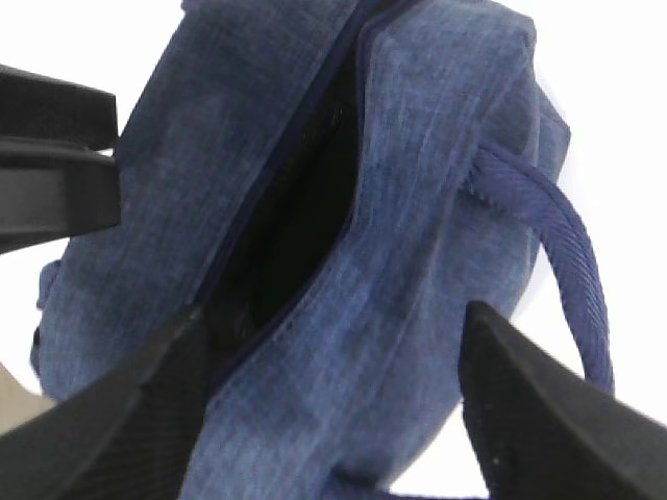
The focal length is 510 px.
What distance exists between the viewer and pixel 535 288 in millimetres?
295

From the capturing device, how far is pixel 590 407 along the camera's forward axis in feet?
0.253

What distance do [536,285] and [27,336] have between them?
1.465 ft

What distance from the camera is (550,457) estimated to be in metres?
0.064

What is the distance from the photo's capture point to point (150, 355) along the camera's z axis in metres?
0.093

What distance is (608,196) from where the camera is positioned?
28.5 centimetres

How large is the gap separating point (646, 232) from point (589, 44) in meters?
0.113

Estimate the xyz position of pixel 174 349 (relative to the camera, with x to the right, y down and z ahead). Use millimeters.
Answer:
(-30, 22, 96)

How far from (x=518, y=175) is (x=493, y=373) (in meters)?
0.074

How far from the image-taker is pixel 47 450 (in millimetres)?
67

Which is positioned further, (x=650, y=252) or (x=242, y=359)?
(x=650, y=252)

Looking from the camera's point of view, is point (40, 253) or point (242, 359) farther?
point (40, 253)

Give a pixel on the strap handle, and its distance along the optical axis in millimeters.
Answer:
[563, 251], 143 millimeters

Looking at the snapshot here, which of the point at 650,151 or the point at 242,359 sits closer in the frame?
the point at 242,359

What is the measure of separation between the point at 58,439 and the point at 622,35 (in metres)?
0.328

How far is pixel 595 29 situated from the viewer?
29.7cm

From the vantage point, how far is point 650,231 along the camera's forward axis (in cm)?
27.5

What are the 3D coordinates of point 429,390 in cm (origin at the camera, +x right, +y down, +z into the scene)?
(3.0, 5.2, 16.6)
